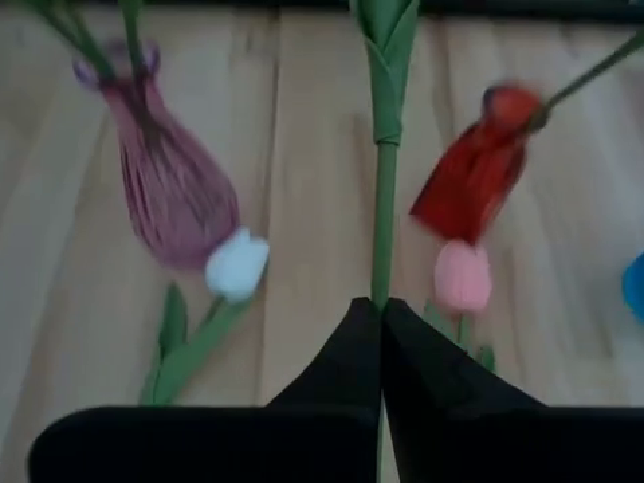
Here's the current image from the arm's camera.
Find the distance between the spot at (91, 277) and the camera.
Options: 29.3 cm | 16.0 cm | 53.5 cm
29.3 cm
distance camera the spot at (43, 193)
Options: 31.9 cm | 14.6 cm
31.9 cm
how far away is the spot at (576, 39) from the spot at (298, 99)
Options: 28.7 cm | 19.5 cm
28.7 cm
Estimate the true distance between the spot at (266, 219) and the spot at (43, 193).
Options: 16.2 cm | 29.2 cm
16.2 cm
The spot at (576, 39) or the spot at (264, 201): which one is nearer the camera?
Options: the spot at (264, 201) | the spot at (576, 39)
the spot at (264, 201)
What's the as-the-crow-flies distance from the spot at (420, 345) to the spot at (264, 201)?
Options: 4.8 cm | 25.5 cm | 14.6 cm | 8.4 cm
25.5 cm
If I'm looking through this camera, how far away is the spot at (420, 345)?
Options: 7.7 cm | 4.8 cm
7.7 cm
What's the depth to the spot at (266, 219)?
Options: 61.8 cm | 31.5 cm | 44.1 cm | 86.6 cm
31.5 cm
